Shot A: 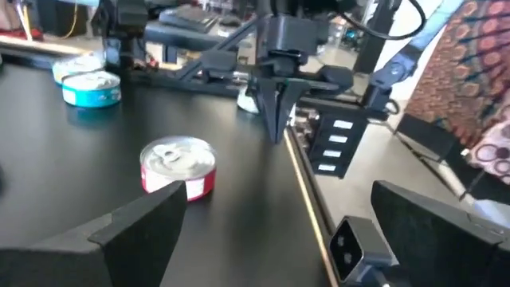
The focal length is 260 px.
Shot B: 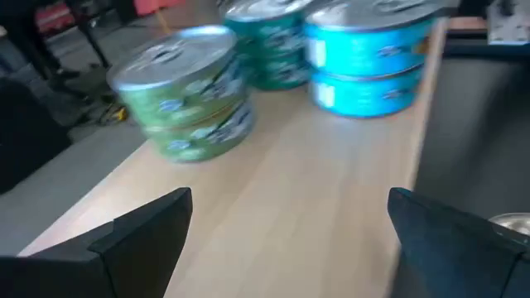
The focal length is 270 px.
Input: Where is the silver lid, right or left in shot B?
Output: right
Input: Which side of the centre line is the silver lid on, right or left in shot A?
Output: left
